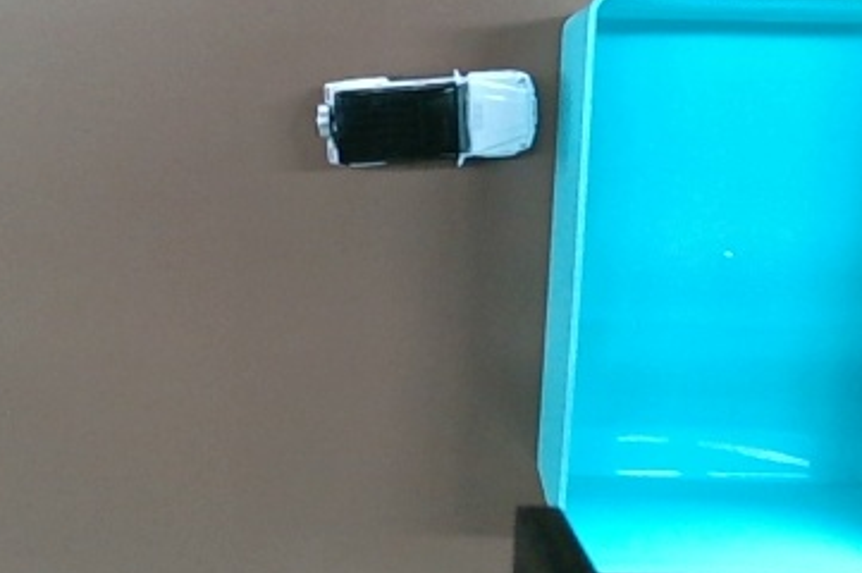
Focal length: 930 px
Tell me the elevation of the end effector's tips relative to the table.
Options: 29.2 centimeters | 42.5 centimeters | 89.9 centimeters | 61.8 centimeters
42.5 centimeters
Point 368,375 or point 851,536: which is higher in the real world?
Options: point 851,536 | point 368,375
point 851,536
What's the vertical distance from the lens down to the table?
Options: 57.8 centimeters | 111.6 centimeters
57.8 centimeters
